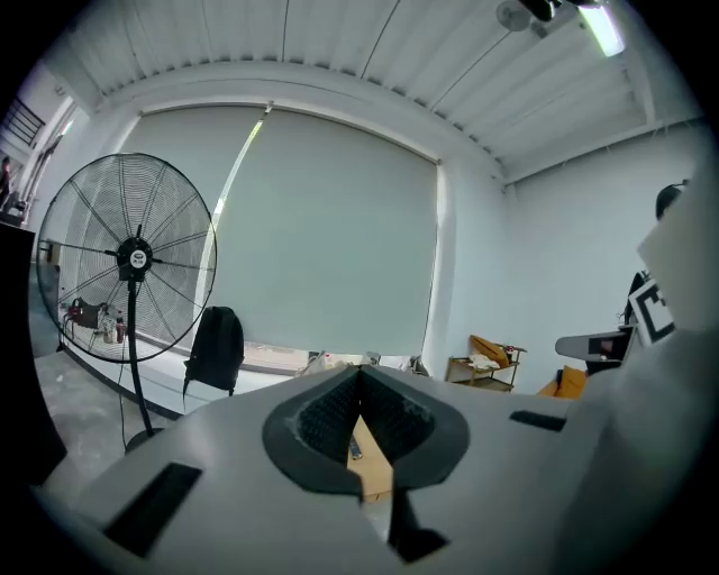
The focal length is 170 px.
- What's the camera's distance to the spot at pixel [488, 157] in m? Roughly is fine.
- 1.5 m
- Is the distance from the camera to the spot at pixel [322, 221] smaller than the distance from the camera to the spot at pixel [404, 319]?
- yes
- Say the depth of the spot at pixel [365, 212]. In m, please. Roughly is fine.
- 1.2 m
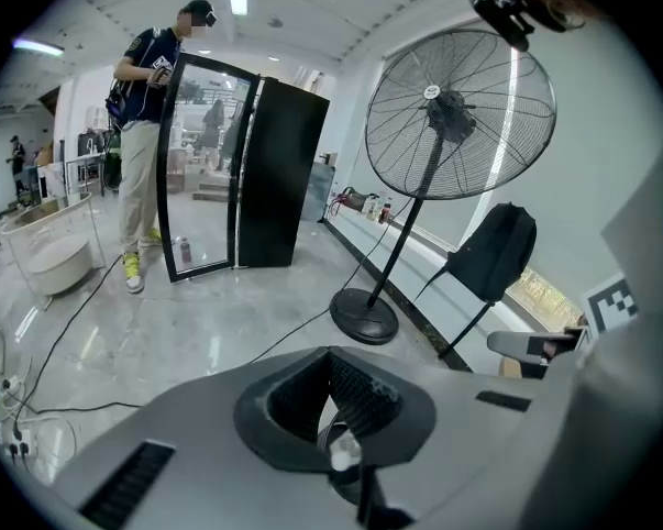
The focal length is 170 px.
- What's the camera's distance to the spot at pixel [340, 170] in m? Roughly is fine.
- 2.0 m
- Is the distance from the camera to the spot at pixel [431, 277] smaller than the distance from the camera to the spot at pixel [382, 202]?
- yes
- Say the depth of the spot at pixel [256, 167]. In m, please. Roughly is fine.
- 0.7 m
